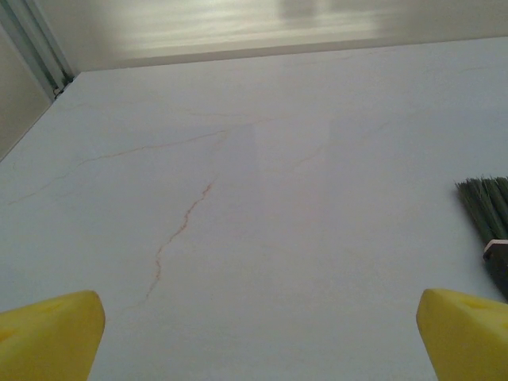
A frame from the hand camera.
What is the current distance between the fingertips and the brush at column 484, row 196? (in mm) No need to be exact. ~184 millimeters
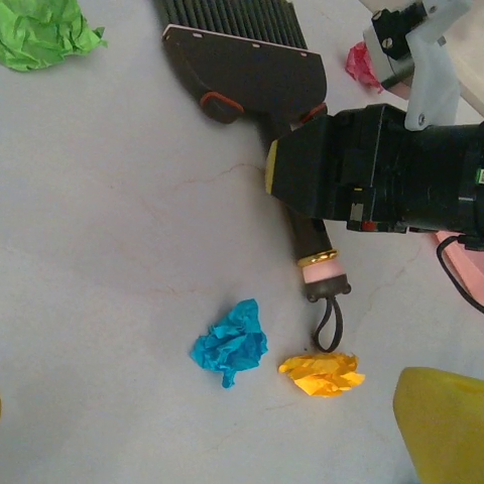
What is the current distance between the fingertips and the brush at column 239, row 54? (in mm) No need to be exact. ~260 millimeters
